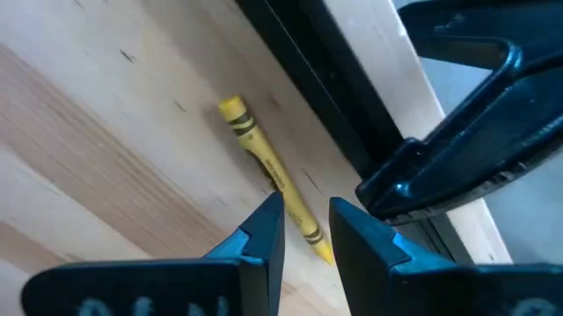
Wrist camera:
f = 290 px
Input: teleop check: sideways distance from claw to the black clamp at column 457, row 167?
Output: right by 4.1 cm
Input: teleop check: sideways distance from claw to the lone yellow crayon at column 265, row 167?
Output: left by 1.9 cm
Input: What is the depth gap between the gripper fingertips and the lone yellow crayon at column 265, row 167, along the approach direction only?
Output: about 1.1 cm
